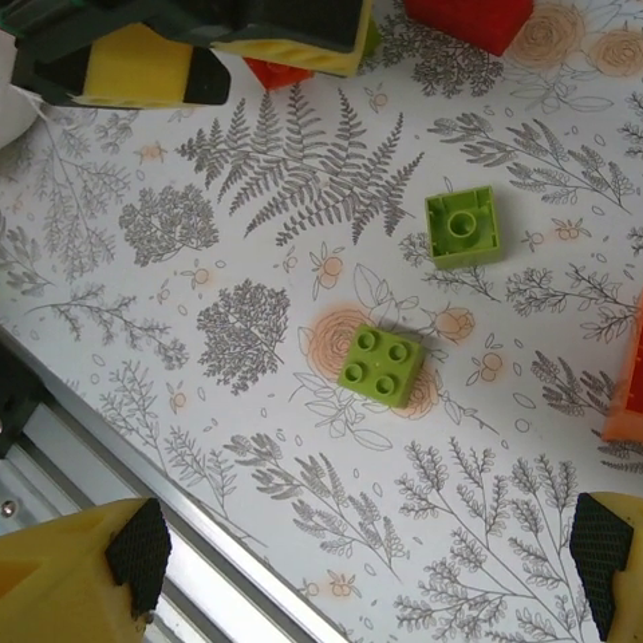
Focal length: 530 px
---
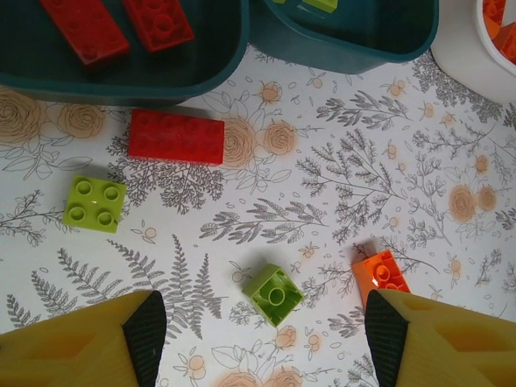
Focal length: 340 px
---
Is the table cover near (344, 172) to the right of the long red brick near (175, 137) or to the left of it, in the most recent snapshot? right
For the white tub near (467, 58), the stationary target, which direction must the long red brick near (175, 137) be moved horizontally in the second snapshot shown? right
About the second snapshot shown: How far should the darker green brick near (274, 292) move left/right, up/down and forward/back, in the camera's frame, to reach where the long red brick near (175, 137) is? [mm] left by 68 millimetres, up by 113 millimetres, back by 23 millimetres
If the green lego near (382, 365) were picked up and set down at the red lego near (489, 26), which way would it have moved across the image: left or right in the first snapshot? right
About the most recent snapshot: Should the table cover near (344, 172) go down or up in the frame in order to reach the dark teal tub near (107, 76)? up
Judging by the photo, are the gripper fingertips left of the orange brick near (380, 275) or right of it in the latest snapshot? left
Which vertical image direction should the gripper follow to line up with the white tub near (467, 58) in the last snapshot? up
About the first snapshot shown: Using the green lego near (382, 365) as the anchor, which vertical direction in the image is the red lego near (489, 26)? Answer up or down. up
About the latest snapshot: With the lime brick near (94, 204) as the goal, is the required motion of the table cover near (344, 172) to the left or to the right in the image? left
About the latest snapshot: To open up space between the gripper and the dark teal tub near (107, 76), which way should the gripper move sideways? right
